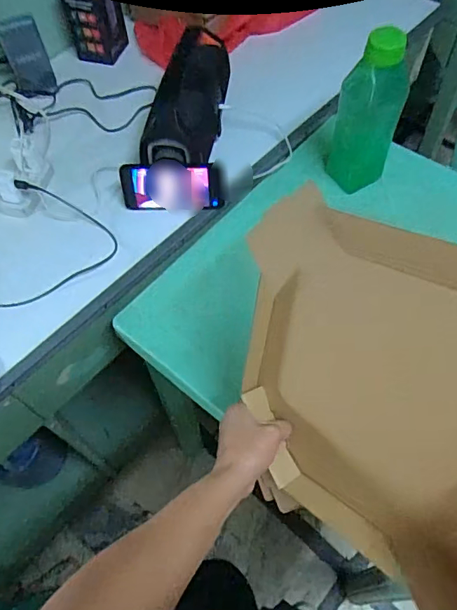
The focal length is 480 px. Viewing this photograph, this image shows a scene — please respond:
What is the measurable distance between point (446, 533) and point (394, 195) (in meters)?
0.584

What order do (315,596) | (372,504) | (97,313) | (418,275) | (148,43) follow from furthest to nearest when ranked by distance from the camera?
(315,596) → (148,43) → (97,313) → (372,504) → (418,275)

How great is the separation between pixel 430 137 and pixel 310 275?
1099mm

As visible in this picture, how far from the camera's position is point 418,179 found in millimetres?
855

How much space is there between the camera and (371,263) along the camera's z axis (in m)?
0.425

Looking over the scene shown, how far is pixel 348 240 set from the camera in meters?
0.433

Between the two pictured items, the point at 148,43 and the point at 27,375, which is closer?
the point at 27,375

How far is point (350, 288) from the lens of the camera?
445mm

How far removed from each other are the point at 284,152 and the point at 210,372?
43.0cm

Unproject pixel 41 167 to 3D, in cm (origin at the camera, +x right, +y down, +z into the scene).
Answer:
(-32.6, -23.9, 83.7)

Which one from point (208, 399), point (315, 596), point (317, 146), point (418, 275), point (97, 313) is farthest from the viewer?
point (315, 596)

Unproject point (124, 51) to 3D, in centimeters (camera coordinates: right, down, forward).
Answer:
(-22.3, -54.2, 102.6)

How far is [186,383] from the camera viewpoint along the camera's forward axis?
0.683m

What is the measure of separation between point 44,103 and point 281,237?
2.279 ft

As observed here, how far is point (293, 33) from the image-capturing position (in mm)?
1091

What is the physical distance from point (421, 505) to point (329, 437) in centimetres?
10.4

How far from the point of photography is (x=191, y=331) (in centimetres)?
72.9

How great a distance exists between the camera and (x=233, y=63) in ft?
3.280

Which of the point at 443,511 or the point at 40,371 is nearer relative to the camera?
the point at 443,511

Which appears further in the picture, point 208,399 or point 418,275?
point 208,399

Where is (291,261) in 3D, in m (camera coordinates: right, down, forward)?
(0.064, -0.043, 0.483)

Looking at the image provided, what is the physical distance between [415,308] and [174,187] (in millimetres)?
491

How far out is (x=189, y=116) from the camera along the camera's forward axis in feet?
2.510
